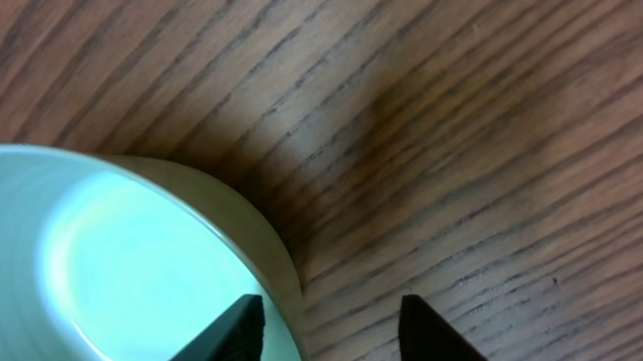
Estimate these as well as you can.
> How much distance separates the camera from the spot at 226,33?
Around 10.7 cm
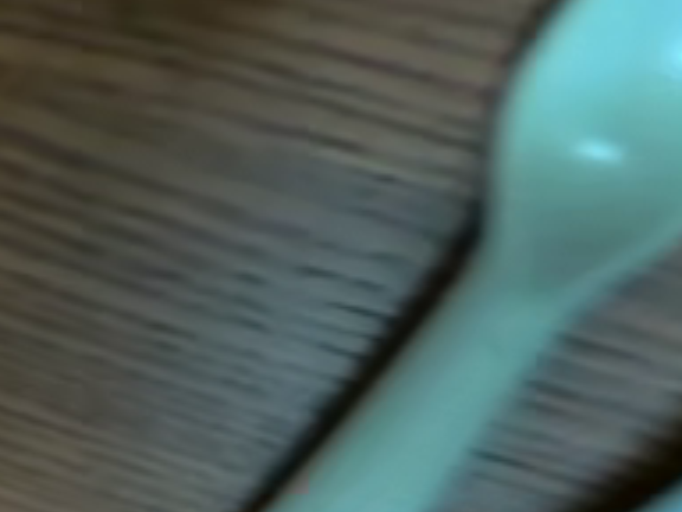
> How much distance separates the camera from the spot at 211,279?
Around 14.3 cm
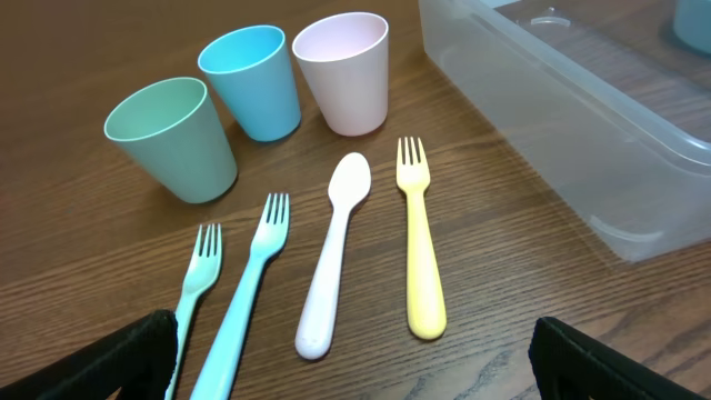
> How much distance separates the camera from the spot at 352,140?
Around 32.9 cm
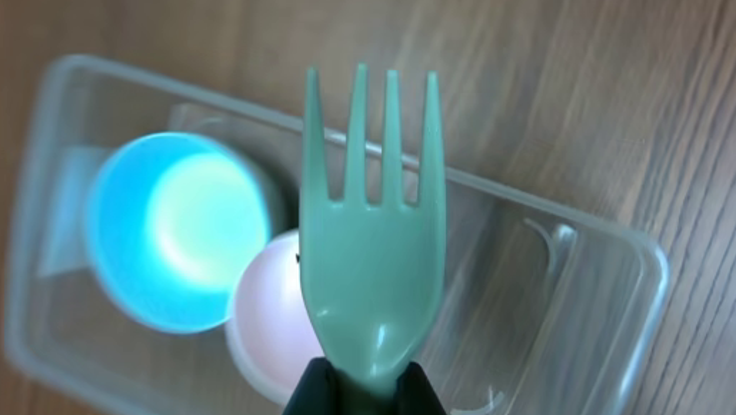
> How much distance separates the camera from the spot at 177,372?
Around 36.4 cm
